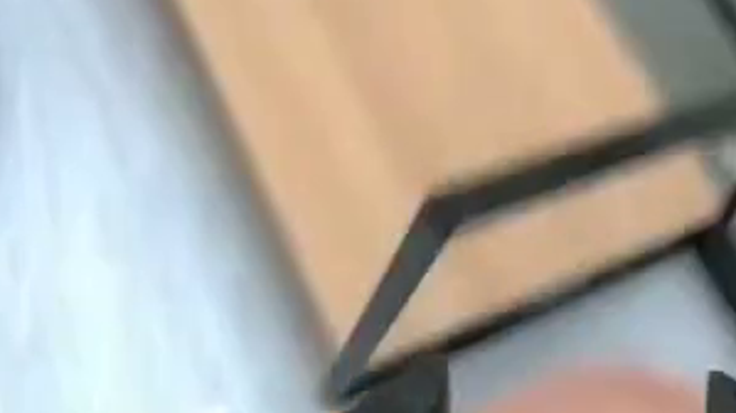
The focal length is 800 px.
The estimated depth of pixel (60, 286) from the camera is 13.0 in.
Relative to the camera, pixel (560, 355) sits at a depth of 14.1 in.
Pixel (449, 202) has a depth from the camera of 6.7 in.
